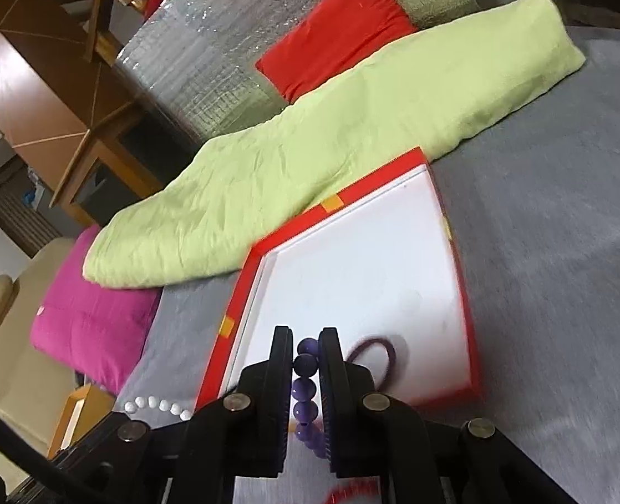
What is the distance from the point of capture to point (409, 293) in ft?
0.856

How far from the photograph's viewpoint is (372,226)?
1.154 feet

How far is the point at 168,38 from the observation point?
0.809 meters

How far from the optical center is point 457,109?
1.057 ft

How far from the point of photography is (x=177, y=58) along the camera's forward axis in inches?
33.70

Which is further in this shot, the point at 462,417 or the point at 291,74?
the point at 291,74

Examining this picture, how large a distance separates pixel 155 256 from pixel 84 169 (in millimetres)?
677

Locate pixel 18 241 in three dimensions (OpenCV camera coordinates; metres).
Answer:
(-3.864, -0.125, 3.285)

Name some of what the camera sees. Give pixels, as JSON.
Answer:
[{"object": "purple bead bracelet", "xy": [304, 387]}]

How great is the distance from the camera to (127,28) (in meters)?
0.890

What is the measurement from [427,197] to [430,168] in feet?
0.105

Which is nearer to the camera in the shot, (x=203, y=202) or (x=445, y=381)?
(x=445, y=381)

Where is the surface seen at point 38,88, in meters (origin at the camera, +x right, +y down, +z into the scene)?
(-0.855, -0.514, 0.725)

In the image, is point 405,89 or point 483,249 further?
point 405,89

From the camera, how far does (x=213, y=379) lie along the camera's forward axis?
1.097ft

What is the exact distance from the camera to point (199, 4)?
2.418 ft

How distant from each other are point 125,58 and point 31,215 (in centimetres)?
406.6

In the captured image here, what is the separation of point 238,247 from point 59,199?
1005 millimetres
